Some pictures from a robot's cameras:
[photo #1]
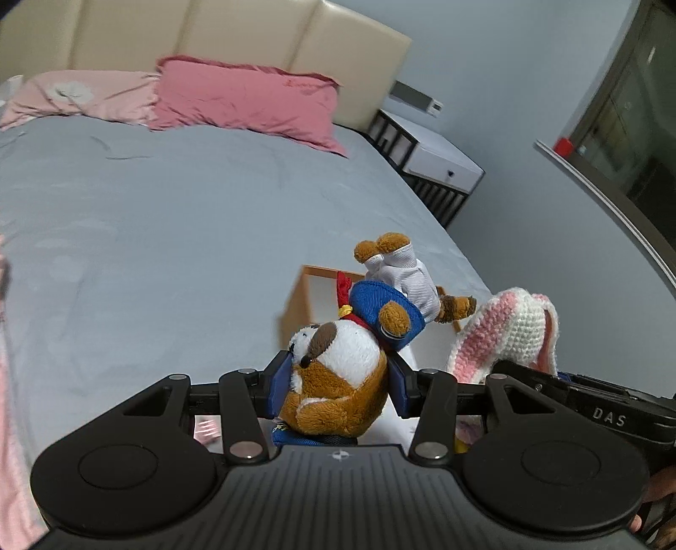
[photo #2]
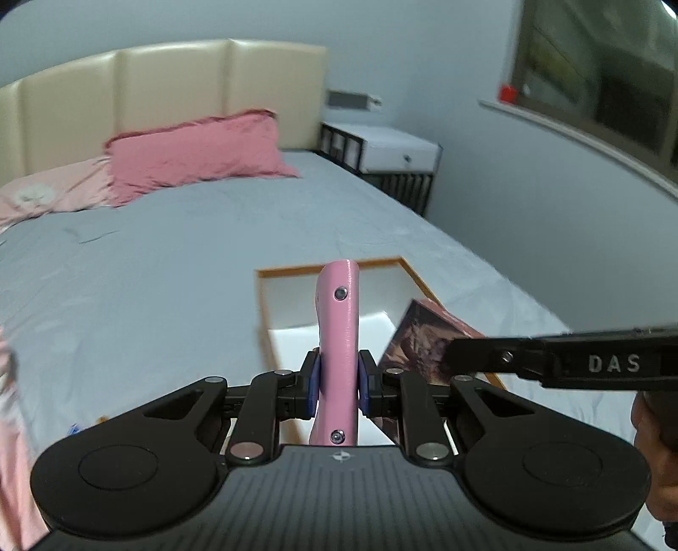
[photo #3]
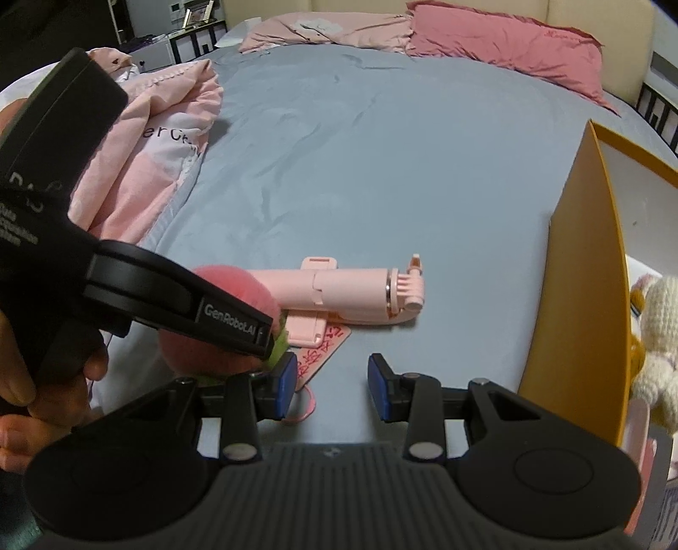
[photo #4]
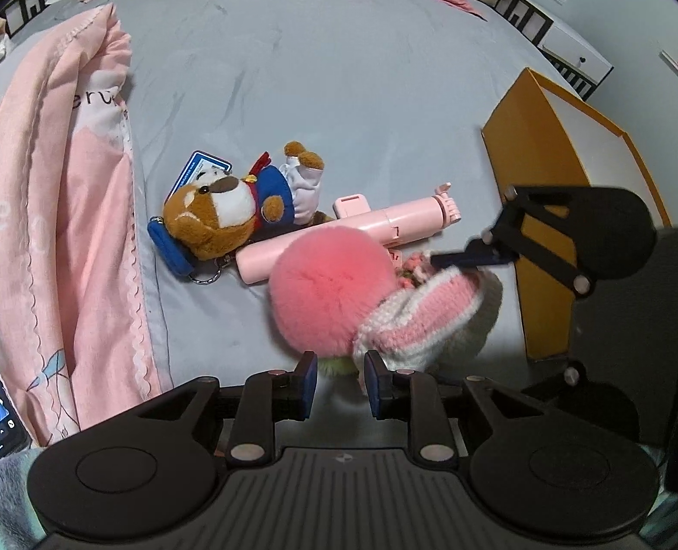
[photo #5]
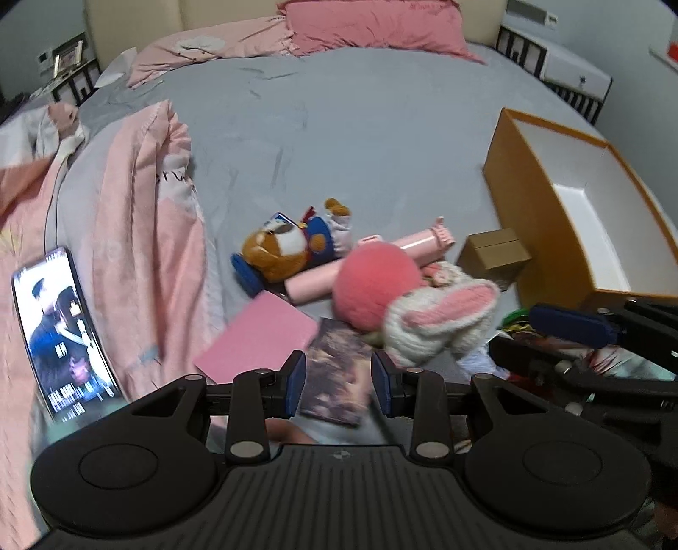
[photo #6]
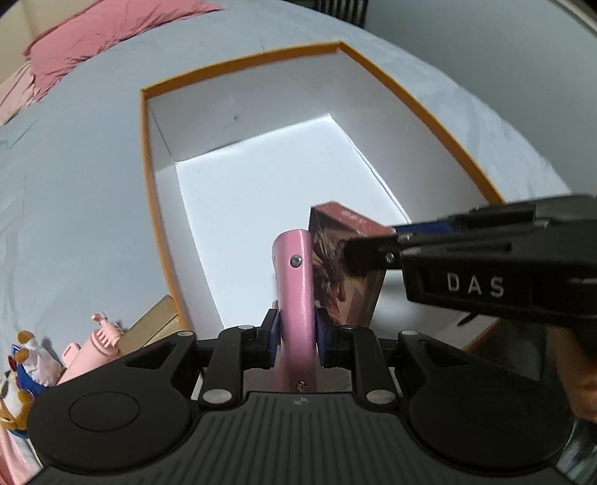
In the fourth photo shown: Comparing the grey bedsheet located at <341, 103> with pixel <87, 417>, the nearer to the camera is pixel <87, 417>.
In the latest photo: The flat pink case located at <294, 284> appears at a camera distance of 5.3 inches.
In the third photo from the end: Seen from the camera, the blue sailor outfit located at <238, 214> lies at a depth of 7.5 inches.
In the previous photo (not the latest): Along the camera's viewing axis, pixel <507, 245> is 11.2 inches out.
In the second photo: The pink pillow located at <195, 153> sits 38.5 inches from the camera.
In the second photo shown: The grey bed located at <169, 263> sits 23.0 inches from the camera.
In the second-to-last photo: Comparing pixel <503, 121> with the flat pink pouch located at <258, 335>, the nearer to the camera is the flat pink pouch located at <258, 335>.
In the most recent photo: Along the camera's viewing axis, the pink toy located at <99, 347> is 6.7 inches out.
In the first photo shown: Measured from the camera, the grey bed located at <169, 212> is 20.1 inches away.
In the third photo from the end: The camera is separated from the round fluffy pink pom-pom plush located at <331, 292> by 6.7 inches.
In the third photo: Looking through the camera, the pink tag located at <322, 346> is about 8.3 inches away.
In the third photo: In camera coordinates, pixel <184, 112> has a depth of 13.3 inches.
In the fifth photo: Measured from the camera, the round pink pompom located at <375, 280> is 9.7 inches away.
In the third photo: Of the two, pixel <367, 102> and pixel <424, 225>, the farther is pixel <367, 102>.
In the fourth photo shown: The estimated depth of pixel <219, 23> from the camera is 15.1 inches.
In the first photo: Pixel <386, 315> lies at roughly 5.6 inches from the camera.
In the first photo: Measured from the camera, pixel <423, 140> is 48.3 inches away.
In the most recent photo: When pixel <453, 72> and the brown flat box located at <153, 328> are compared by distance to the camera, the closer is the brown flat box located at <153, 328>.
